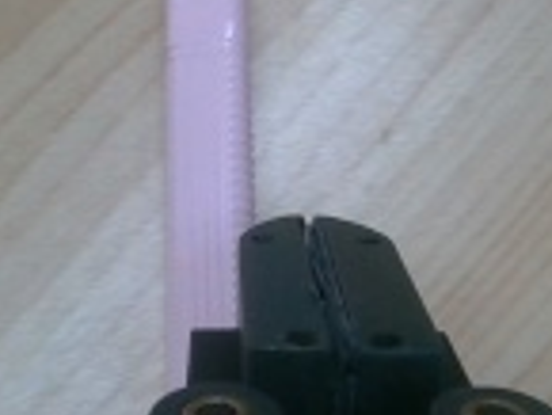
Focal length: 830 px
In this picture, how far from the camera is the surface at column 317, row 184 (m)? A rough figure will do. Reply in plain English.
Looking through the camera, the surface at column 317, row 184 is about 0.13 m away.
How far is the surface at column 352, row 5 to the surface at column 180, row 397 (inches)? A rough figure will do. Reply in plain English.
Measured point to point, the surface at column 352, row 5 and the surface at column 180, row 397 are 3 in apart.
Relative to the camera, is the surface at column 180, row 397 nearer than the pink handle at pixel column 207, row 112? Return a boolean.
true
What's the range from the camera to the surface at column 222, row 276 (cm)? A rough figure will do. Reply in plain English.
In camera coordinates, the surface at column 222, row 276 has a depth of 10 cm.
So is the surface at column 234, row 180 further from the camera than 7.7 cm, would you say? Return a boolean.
true
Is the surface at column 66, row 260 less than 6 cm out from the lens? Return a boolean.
false
